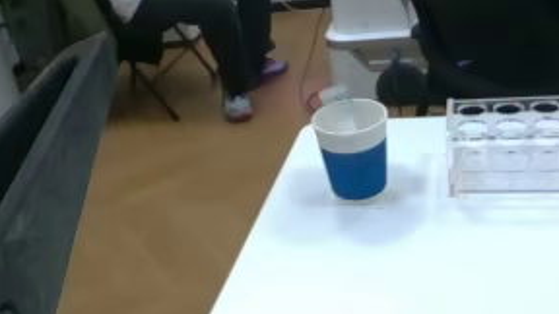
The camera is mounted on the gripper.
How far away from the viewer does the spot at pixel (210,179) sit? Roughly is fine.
217 centimeters

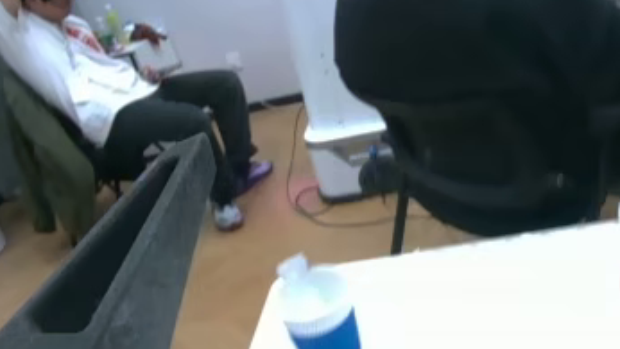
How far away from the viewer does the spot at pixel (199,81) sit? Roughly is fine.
251 centimeters

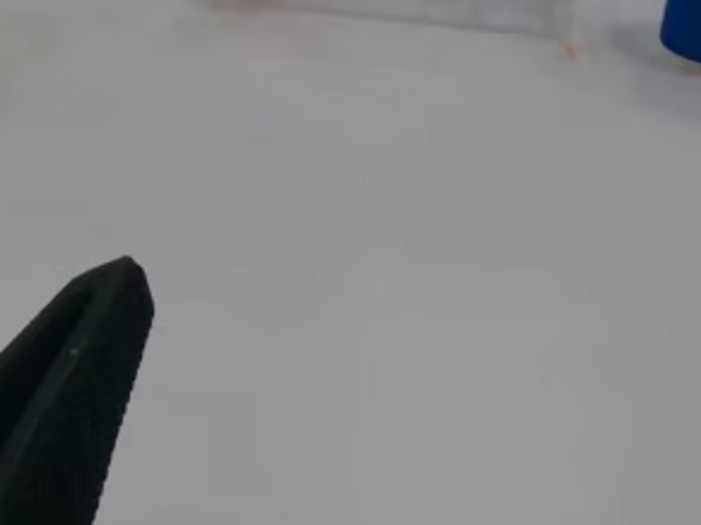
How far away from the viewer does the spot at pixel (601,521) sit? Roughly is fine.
24 centimeters

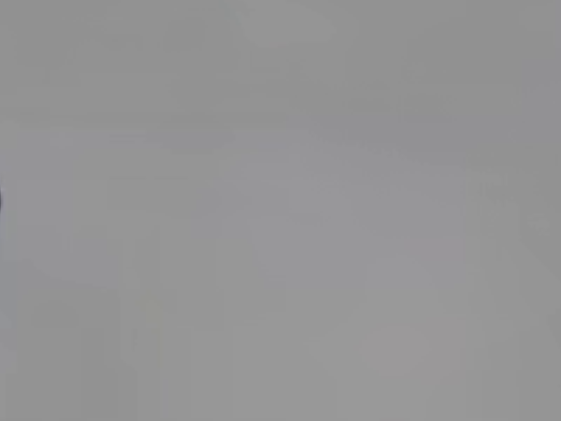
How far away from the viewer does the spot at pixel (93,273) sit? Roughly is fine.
29 centimeters

